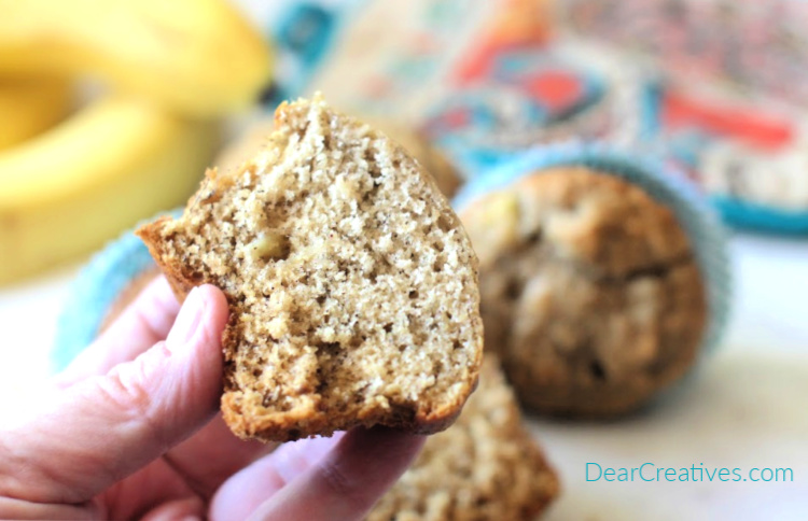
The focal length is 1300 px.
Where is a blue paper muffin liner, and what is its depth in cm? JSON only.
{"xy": [657, 189], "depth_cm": 31.9}
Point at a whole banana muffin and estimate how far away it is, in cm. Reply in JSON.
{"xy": [585, 291], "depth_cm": 31.0}
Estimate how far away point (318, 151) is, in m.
0.217
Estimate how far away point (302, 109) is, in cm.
22.0
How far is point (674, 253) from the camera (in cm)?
31.5
